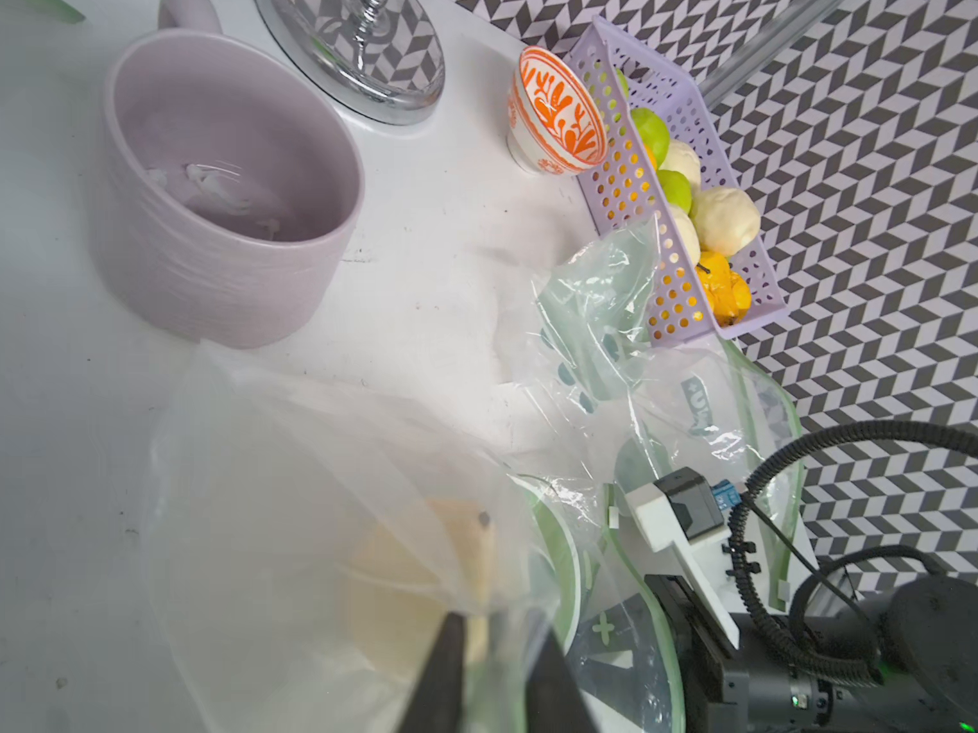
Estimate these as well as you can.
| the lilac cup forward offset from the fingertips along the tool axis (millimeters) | 180 |
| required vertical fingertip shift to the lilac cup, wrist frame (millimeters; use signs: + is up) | +73 |
